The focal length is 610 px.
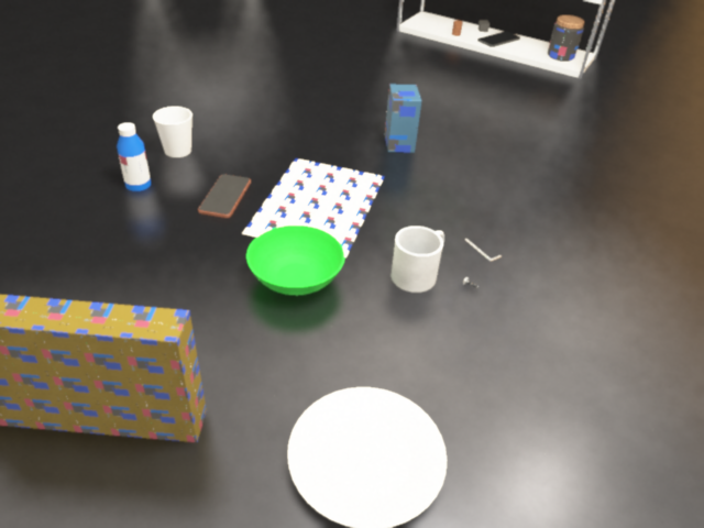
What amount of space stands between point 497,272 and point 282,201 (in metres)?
0.461

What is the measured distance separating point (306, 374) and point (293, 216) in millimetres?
406

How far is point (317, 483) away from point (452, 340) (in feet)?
1.113

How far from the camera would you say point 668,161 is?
4.878 feet

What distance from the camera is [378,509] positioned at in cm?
76.2

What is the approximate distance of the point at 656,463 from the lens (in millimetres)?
846

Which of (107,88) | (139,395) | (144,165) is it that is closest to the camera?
(139,395)

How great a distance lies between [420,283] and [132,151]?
630mm

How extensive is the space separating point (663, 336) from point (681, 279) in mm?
173

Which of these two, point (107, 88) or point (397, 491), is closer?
point (397, 491)

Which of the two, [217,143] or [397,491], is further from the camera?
[217,143]

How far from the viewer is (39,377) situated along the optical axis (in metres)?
0.760

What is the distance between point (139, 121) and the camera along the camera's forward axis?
1494 millimetres

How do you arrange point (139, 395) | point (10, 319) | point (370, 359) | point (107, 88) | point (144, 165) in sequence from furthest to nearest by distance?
point (107, 88)
point (144, 165)
point (370, 359)
point (139, 395)
point (10, 319)

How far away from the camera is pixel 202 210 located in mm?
1219

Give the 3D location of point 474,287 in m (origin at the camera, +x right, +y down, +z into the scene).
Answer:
(0.221, 0.043, 1.101)

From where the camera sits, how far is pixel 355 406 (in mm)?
878

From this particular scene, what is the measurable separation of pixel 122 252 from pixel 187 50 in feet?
3.131

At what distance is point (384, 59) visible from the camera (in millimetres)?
1864

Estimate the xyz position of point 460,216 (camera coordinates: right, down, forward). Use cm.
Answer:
(22.5, -9.9, 126.6)

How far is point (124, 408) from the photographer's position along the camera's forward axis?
0.791 metres

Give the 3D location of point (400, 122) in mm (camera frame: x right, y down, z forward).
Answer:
(112, -324, 1399)
